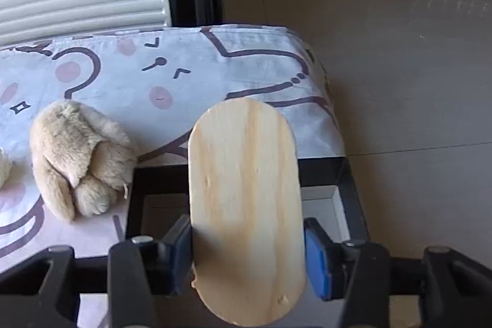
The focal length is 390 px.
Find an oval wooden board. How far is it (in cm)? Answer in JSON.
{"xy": [247, 211], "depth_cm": 13.2}
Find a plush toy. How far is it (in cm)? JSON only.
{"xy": [81, 157], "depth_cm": 36.0}
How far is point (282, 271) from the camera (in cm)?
12.7
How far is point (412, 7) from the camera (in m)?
1.052
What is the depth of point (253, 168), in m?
0.136
